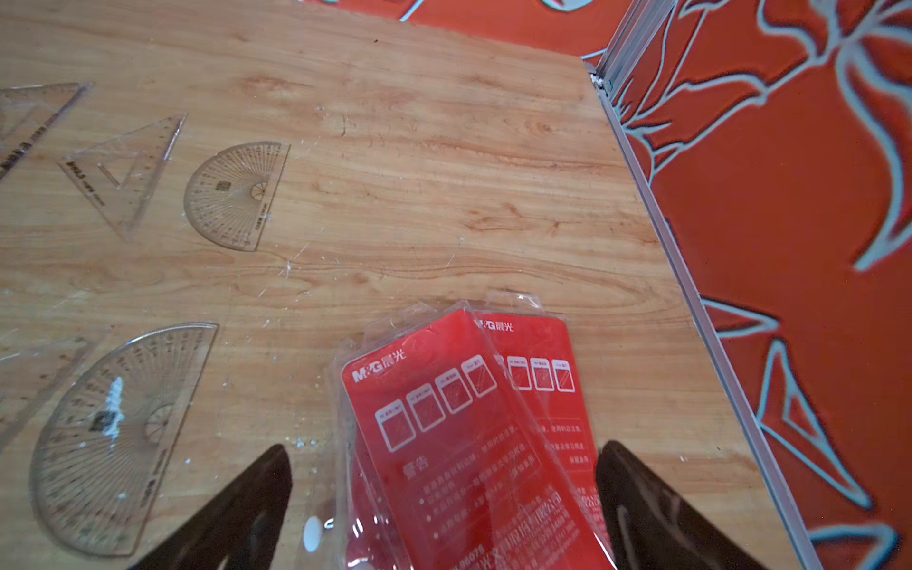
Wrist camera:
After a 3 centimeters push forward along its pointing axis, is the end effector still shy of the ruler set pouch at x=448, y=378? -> yes
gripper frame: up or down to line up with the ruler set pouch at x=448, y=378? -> down
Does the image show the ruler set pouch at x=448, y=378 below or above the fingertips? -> above
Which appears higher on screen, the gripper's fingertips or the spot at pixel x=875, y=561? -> the gripper's fingertips
